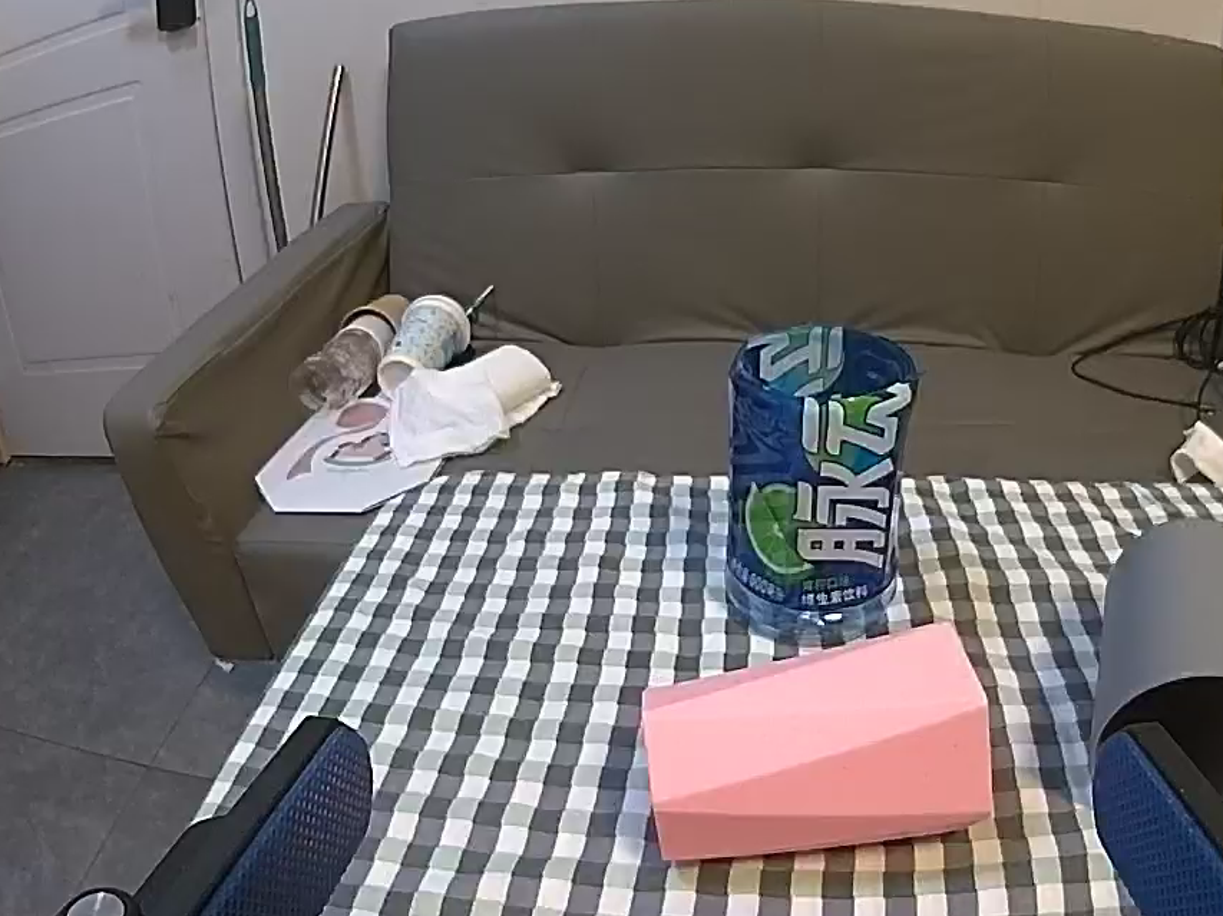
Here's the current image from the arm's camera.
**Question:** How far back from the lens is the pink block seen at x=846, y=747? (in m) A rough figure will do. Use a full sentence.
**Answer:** The pink block seen at x=846, y=747 sits 0.23 metres from the camera.

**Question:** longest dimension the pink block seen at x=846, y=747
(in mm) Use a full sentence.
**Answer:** A ruler laid along the pink block seen at x=846, y=747 would read about 94 millimetres.

